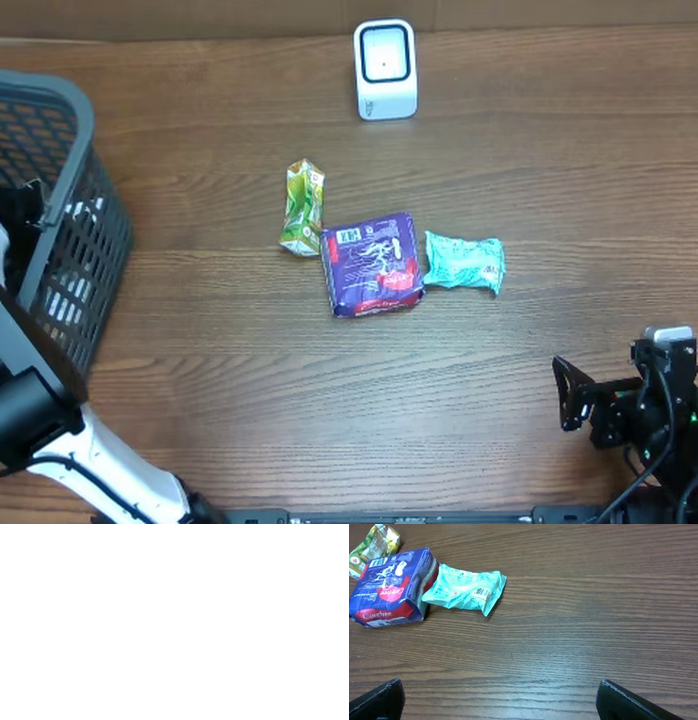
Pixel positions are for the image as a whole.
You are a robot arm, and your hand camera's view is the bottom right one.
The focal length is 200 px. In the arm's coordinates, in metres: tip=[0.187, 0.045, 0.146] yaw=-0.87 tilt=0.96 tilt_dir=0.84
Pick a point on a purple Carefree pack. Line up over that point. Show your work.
Purple Carefree pack: pixel (391, 587)
Spot straight below the gripper: (526, 713)
Error right in the image ~ -0.191 m
Error up in the image ~ 0.171 m
Image right, in the arm's axes = (cos(yaw), sin(yaw)) = (cos(-0.87), sin(-0.87)) = (0.645, -0.764)
Image up, in the arm's axes = (-sin(yaw), cos(yaw)) = (0.764, 0.645)
Move = error right * image right + error up * image up = -0.191 * (0.645, -0.764) + 0.171 * (0.764, 0.645) = (0.007, 0.256) m
New position = tip + move = (0.187, 0.045) + (0.007, 0.256) = (0.194, 0.301) m
Length of the move = sqrt(0.007**2 + 0.256**2) = 0.256 m
Already lined up (within 0.02 m)? 0.256 >= 0.02, so no
